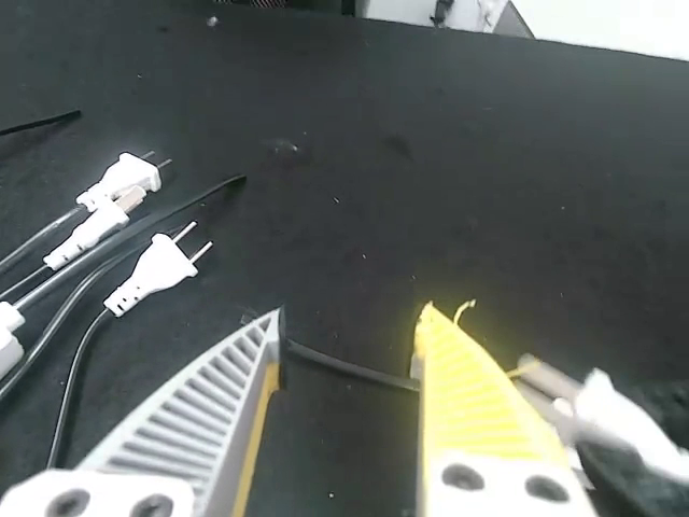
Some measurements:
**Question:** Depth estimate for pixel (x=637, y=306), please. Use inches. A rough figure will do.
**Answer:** 11 in

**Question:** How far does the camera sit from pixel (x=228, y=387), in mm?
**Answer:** 97 mm

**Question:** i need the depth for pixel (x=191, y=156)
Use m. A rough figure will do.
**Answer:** 0.29 m

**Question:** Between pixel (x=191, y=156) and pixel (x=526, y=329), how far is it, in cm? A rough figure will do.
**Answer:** 21 cm

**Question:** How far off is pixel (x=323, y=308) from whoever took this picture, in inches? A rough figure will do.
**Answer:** 9 in

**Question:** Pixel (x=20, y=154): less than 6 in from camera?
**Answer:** no

